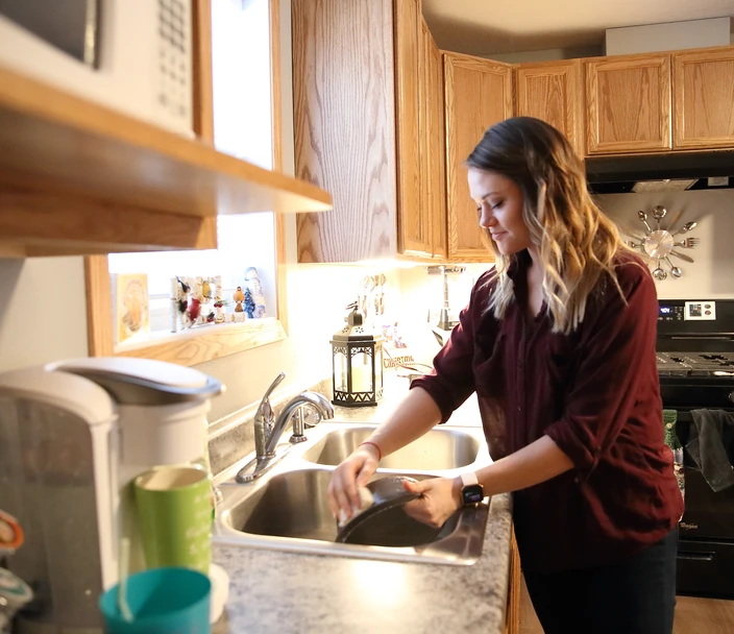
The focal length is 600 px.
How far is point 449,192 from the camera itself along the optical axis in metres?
2.79

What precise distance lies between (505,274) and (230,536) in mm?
766

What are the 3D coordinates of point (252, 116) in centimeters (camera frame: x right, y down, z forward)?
(-32, -57, 171)

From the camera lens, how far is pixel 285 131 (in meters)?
1.81

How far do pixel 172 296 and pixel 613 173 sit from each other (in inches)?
90.6

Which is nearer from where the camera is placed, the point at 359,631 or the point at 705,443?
the point at 359,631

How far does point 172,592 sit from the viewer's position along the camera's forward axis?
0.63 m

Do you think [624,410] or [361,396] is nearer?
[624,410]

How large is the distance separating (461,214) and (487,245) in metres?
1.46

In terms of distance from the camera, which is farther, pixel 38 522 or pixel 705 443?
pixel 705 443

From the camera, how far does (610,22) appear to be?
292 centimetres

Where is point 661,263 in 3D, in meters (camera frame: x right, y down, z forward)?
(1.61, -0.29, 3.29)

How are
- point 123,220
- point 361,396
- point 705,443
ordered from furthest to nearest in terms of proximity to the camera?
1. point 705,443
2. point 361,396
3. point 123,220

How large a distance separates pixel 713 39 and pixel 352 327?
2.39 meters

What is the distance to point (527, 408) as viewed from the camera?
1.22 m

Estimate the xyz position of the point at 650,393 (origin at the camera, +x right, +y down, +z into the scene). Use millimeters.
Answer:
(552, 149, 1176)

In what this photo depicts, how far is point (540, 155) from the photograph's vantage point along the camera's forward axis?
1.15m

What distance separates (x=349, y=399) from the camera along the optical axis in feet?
6.66

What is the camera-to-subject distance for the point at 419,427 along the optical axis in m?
1.36

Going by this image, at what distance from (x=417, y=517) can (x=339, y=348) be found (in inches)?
38.4

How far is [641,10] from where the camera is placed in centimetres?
280

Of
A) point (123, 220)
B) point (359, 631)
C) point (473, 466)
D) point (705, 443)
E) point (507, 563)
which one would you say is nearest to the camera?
point (123, 220)

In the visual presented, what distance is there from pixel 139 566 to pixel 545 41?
3.23m
